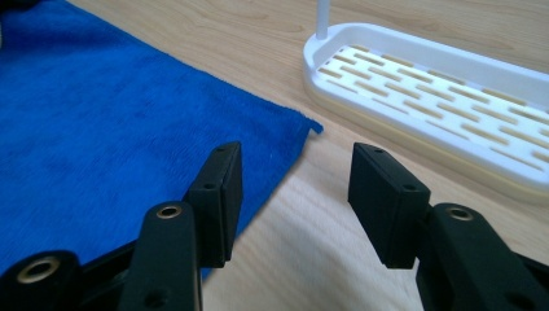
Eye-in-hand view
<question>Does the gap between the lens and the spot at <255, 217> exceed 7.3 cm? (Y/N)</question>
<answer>Y.</answer>
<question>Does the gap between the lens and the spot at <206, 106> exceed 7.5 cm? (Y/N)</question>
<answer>Y.</answer>
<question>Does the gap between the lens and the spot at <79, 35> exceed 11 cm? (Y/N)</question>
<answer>Y.</answer>
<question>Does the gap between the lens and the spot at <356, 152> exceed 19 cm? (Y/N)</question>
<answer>N.</answer>
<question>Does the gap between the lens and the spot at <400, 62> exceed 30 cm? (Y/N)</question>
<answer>N.</answer>
